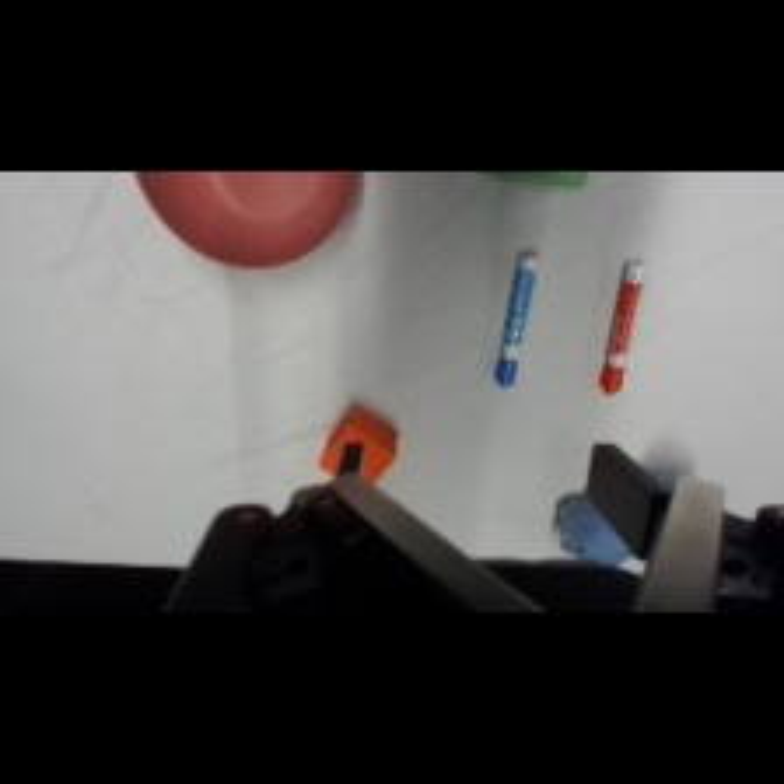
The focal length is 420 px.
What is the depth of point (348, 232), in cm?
38.4
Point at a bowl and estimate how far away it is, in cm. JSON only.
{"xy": [250, 215], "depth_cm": 37.1}
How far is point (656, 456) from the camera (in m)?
0.45
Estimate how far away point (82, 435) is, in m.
0.46
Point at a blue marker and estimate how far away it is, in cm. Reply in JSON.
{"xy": [516, 316], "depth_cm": 38.9}
